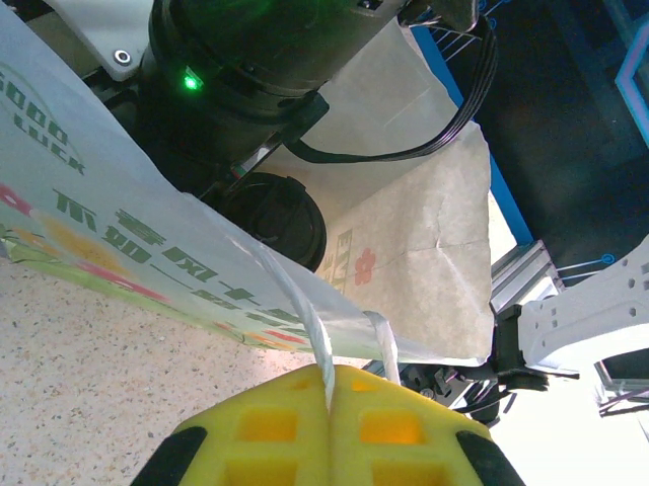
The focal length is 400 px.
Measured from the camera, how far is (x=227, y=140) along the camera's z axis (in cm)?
14.2

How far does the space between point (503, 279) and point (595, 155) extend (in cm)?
23.5

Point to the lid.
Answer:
[276,218]

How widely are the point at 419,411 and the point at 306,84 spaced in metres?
0.09

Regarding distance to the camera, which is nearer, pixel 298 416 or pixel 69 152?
pixel 298 416

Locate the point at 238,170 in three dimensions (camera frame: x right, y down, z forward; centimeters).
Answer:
(-3.7, -3.1, 17.0)

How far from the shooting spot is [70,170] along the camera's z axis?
11.6 cm

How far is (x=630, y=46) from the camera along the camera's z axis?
0.53 meters

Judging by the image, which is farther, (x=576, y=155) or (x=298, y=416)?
(x=576, y=155)

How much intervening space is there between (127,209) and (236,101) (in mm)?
47

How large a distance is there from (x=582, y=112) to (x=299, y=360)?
558 millimetres

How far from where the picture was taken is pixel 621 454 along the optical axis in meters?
0.67

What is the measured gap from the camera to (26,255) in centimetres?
28.3

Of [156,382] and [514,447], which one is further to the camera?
[514,447]

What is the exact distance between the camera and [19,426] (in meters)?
0.27

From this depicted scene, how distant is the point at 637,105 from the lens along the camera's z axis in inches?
21.32

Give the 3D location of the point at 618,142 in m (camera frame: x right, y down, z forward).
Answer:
(0.431, -0.147, 0.572)

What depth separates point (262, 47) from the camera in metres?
0.10
